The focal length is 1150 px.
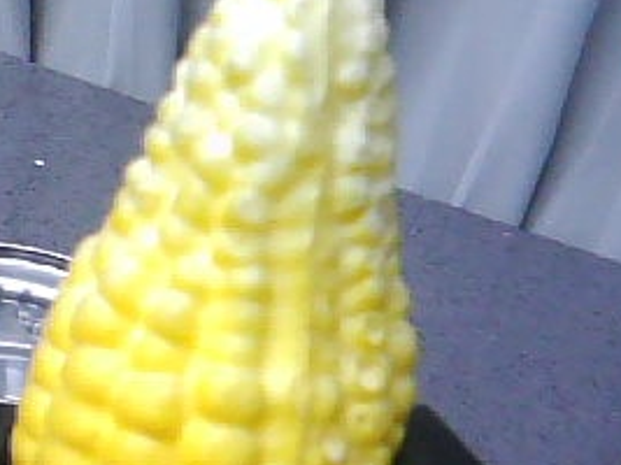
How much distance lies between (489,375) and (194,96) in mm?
601

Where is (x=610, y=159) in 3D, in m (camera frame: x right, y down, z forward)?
(0.191, -0.048, 0.763)

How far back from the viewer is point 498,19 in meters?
0.723

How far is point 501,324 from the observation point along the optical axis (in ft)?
2.362

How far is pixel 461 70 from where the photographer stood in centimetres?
75.6

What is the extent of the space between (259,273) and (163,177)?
0.012 m

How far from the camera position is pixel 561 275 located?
77.3 cm

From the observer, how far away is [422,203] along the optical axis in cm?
83.6

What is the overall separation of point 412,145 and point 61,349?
732 millimetres

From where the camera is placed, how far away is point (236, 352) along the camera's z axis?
0.305 feet

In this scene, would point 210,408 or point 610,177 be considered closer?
point 210,408

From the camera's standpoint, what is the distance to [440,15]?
739 millimetres

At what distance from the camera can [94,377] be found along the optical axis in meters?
0.094

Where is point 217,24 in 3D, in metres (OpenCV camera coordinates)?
(-0.008, -0.019, 0.102)

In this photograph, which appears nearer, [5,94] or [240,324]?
[240,324]

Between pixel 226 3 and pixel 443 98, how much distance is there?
0.683m

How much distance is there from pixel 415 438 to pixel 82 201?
670 millimetres

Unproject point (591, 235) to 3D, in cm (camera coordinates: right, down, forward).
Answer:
(18.8, 0.2, 80.1)

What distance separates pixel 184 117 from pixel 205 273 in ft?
0.048

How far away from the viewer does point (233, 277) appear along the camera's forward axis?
0.095m

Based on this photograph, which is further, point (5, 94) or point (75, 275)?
point (5, 94)
